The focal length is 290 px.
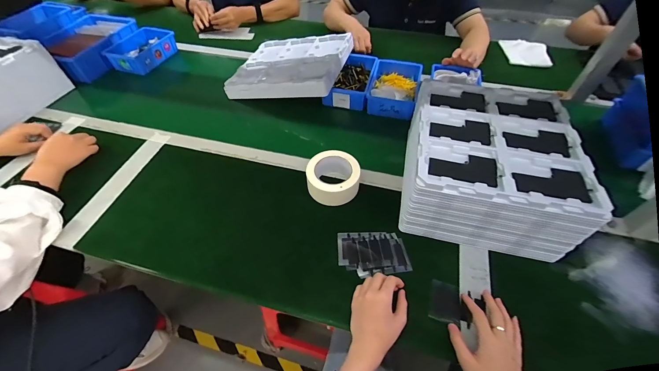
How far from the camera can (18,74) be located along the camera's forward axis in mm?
722

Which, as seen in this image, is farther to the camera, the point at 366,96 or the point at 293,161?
the point at 366,96

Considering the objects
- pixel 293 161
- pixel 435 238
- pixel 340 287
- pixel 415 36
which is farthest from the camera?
pixel 415 36

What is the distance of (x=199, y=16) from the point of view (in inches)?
41.02

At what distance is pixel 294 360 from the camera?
3.407 feet

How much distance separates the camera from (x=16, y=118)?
2.380 ft

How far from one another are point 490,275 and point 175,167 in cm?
69.4

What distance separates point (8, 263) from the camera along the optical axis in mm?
480

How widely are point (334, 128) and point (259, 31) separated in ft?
1.88

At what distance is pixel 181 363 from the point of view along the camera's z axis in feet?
3.38

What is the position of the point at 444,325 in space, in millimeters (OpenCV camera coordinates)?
(181, 219, 447)

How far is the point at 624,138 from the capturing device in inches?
23.23

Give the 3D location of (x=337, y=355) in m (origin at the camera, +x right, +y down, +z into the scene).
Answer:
(0.015, 0.335, 0.561)

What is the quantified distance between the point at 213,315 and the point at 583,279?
1.10 meters

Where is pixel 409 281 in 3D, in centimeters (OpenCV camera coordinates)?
(14.5, 17.2, 51.3)

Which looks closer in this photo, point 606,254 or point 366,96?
point 606,254

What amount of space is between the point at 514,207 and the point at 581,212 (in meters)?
0.09

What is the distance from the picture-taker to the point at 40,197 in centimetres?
52.8

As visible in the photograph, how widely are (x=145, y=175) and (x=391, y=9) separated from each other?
97.7 centimetres

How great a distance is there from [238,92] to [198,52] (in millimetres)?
374

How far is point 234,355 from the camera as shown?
3.454 feet

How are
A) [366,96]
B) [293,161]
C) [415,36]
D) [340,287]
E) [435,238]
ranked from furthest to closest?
1. [415,36]
2. [366,96]
3. [293,161]
4. [435,238]
5. [340,287]

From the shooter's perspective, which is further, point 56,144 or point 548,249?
point 56,144
